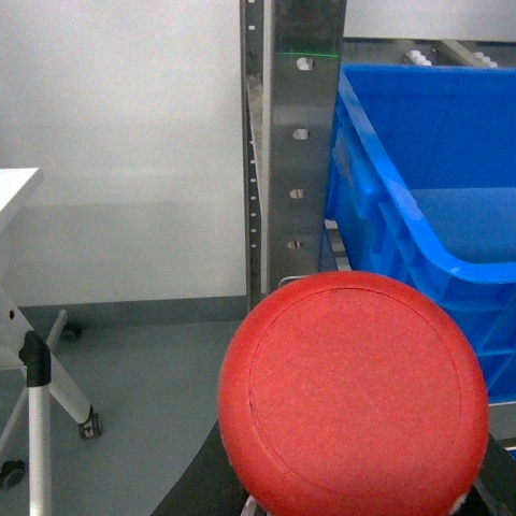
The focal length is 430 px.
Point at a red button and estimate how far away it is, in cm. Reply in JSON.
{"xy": [354, 399], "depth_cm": 5.7}
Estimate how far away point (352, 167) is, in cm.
34.6
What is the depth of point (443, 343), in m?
0.062
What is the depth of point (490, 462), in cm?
6.8
